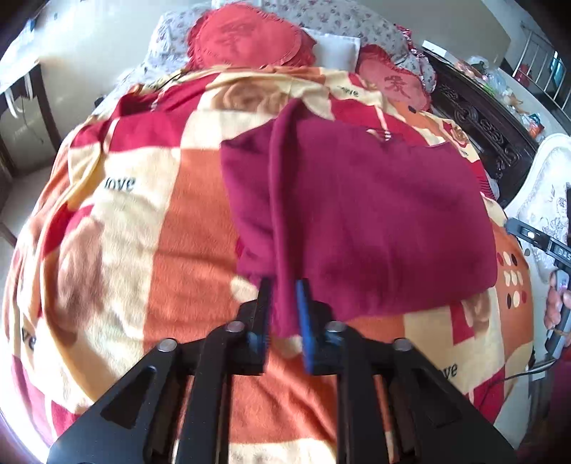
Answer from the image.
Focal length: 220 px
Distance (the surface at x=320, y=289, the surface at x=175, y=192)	178 mm
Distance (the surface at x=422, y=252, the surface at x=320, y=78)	438 mm
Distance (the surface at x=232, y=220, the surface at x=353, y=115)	362 mm
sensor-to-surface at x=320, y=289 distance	176 mm
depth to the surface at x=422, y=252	209 mm
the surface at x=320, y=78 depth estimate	413 mm
